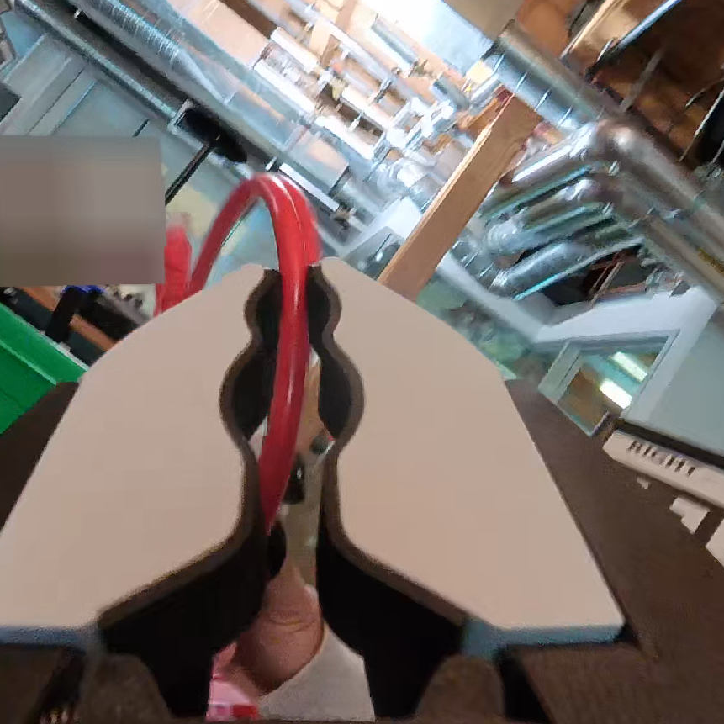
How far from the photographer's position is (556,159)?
290.8 centimetres

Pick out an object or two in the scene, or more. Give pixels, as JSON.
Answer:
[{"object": "red cable", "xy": [286, 380]}]

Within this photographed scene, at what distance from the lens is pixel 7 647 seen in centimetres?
6.2

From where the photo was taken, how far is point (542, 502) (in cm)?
8.0

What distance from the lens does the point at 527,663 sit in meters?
0.065

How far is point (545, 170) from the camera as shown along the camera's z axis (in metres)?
2.993

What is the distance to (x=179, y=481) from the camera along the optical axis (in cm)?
7.8

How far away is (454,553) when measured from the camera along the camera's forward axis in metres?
0.073

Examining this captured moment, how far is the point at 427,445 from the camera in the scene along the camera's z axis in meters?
0.086
